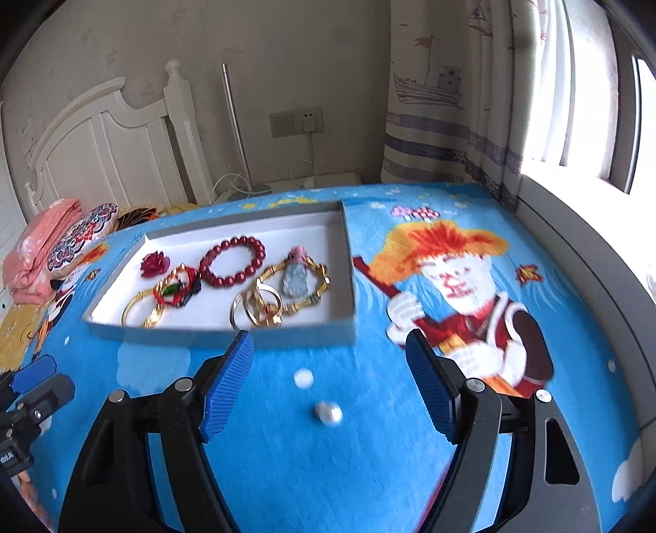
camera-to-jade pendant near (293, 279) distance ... 21.3cm
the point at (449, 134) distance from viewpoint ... 44.1cm
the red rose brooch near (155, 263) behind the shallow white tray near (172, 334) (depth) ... 8.7cm
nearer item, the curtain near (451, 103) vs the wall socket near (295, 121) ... the curtain
